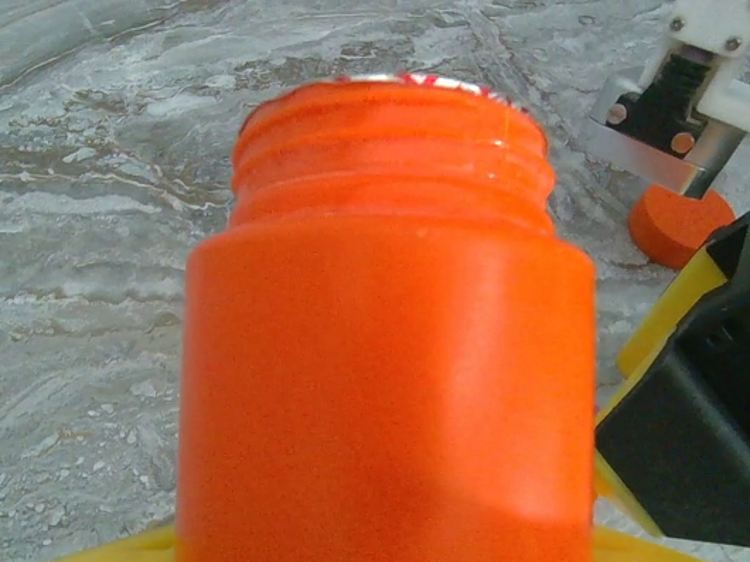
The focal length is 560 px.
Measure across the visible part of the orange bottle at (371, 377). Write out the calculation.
Actual span ≈ 4.6 cm
Opposite edges: (183, 377), (593, 379)
Span in pixels = sqrt((593 - 183)^2 + (379 - 377)^2) = 410 px
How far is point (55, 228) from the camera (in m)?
0.268
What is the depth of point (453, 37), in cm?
37.2
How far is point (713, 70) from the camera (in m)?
0.137
